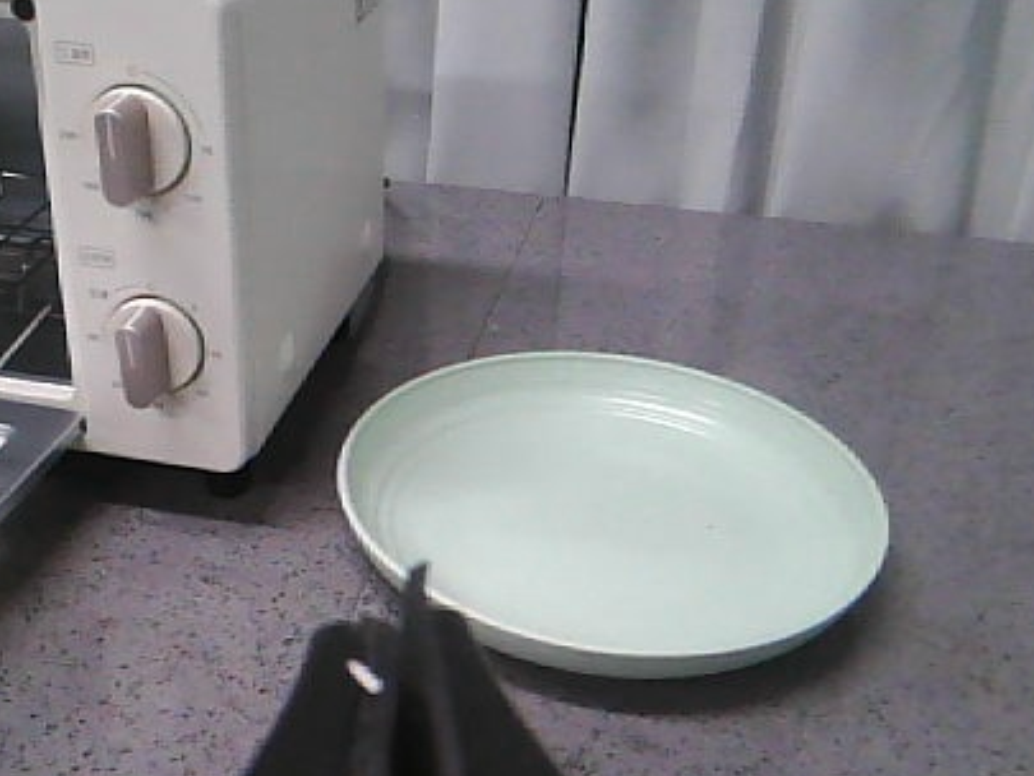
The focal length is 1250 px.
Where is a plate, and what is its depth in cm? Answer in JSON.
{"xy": [624, 516], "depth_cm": 48.2}
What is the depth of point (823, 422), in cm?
55.8
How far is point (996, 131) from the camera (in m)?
0.735
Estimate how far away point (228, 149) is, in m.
0.401
